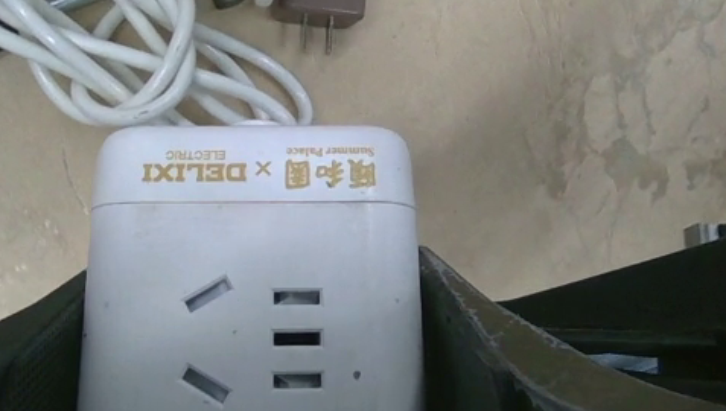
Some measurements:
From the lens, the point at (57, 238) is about 11.1 inches away.
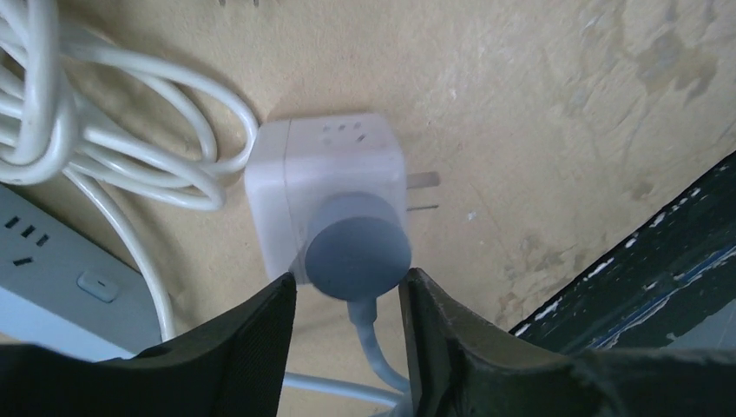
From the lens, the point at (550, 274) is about 9.7 inches away.
